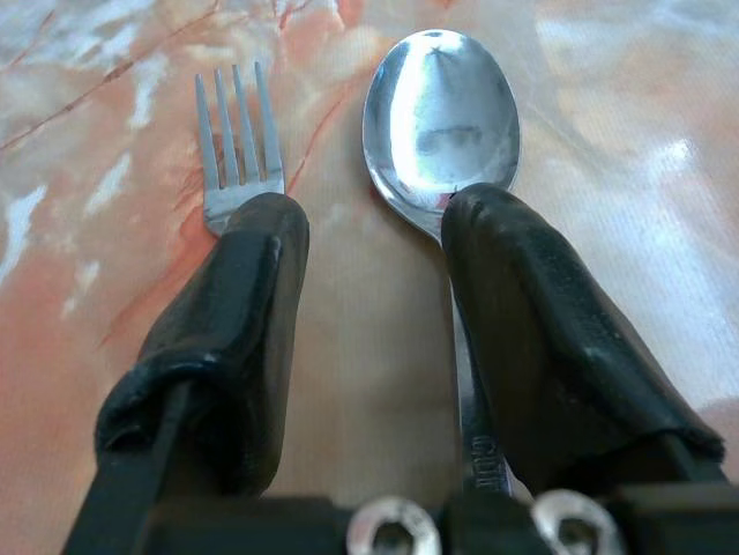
The extra depth of pixel (38,68) over pixel (654,227) is 73mm.
Pixel (111,493) appears at a camera distance of 62mm.
Pixel (372,54) appears at a camera distance of 147mm.
In this image, the depth of pixel (244,36) is roughly 169mm.
